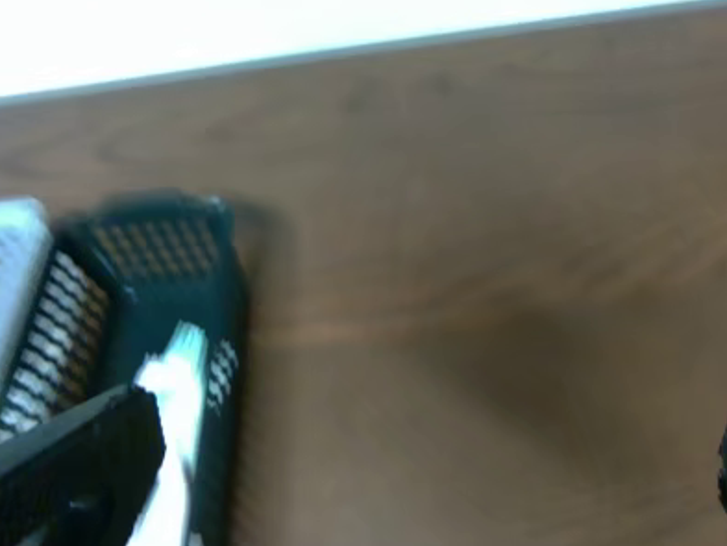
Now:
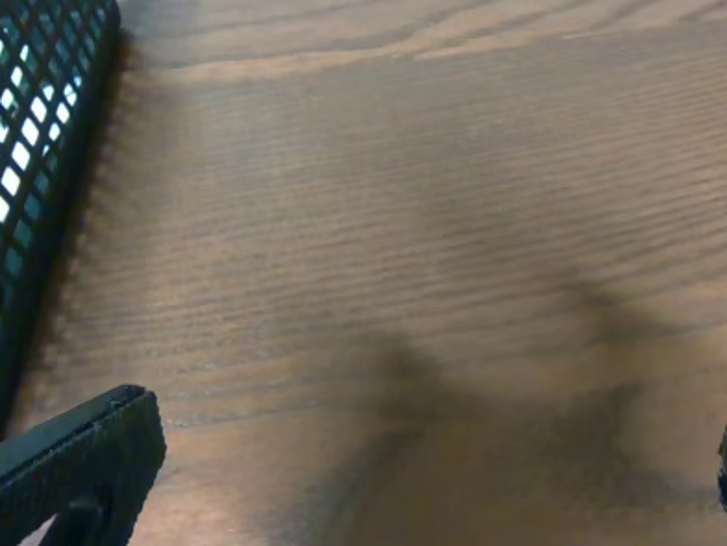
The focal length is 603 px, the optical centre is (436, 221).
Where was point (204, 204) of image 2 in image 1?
[317, 447]
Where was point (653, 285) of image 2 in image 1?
[602, 514]
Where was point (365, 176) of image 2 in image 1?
[420, 426]
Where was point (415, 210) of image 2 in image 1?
[453, 453]
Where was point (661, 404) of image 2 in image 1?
out of view
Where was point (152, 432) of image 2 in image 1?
on the gripper
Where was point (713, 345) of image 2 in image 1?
out of view
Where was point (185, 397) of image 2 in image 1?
out of view
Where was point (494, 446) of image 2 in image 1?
out of view
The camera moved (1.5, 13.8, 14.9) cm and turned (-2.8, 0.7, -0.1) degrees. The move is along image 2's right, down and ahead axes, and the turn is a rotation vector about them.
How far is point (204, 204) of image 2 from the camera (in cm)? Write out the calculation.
Match in image 1: (317, 447)
Lens distortion: small
Corrected for the turn = (317, 447) rotated by (2.8, -0.7, 0.1) degrees = (311, 414)
Disparity in y = 414 − 204 = 210 px
Pixels from centre = 414 − 221 = 193 px
Depth = (focal length × move down − pixels from centre × move ahead) ÷ disparity = (603 × 13.8 − 193 × 14.9) ÷ 210 = (8321.4 − 2875.7) ÷ 210 = 5445.7 ÷ 210 = 25.9 cm
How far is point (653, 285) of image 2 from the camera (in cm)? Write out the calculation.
Match in image 1: (602, 514)
Lens distortion: small
Corrected for the turn = (602, 514) rotated by (2.8, -0.7, 0.1) degrees = (590, 478)
Disparity in y = 478 − 285 = 193 px
Pixels from centre = 478 − 221 = 257 px
Depth = (focal length × move down − pixels from centre × move ahead) ÷ disparity = (603 × 13.8 − 257 × 14.9) ÷ 193 = (8321.4 − 3829.3) ÷ 193 = 4492.1 ÷ 193 = 23.3 cm
